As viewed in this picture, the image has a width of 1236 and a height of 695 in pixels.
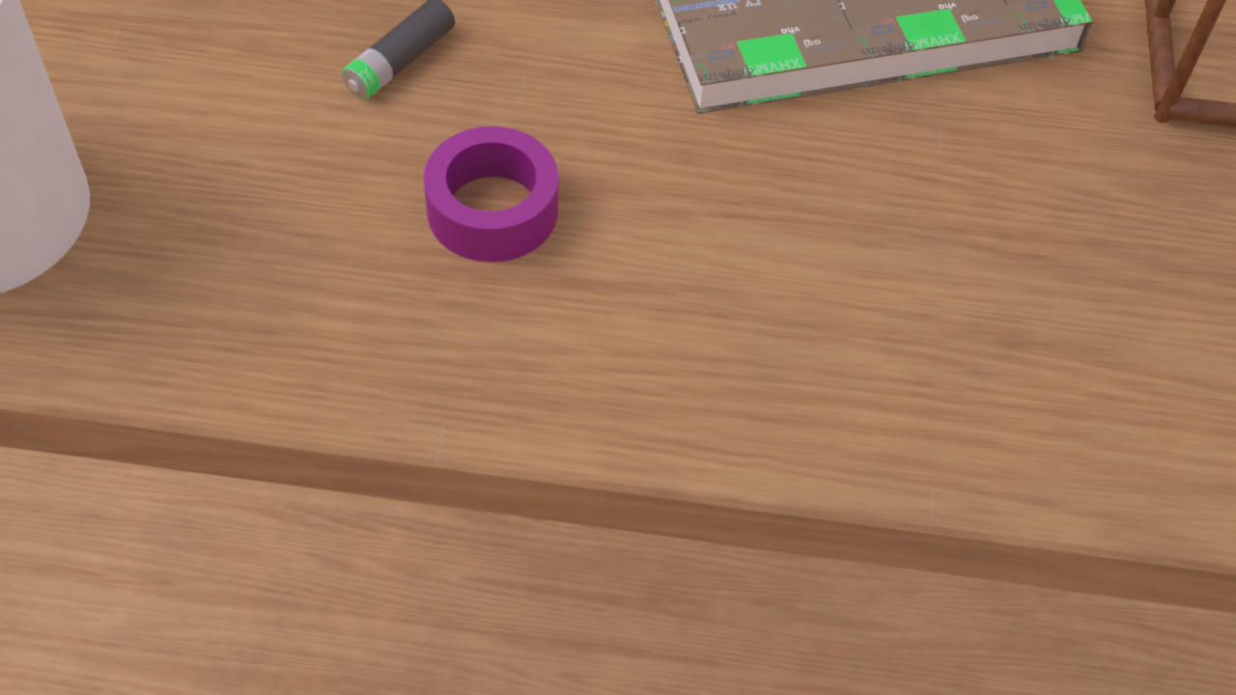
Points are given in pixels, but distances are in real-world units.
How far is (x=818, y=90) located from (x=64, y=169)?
27.9 centimetres

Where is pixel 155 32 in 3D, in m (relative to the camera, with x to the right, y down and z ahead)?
(-0.181, -0.124, 0.613)

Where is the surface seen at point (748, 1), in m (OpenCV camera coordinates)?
(0.051, -0.135, 0.610)

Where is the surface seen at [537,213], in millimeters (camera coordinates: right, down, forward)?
(-28, -47, 543)

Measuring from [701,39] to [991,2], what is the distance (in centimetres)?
11.8

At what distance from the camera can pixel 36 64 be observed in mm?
505

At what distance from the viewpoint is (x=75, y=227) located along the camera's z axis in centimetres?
55.1

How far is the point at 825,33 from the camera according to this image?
1.975ft

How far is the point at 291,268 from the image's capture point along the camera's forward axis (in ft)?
1.80

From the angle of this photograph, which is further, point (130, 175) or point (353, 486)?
point (130, 175)

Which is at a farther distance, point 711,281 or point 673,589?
point 673,589

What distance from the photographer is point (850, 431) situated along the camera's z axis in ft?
1.71

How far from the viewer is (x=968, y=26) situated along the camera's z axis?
60.7 centimetres

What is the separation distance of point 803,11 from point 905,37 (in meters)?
0.04

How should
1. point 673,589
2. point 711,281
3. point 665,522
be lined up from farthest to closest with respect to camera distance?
1. point 673,589
2. point 711,281
3. point 665,522

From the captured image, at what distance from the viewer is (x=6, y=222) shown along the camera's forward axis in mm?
518

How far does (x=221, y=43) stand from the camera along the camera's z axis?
2.003 ft

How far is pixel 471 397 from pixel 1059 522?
196 mm

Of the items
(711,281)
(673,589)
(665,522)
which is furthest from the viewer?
(673,589)

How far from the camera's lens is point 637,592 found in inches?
53.18

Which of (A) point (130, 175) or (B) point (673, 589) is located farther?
(B) point (673, 589)

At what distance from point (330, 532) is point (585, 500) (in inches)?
35.40

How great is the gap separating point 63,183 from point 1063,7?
382mm
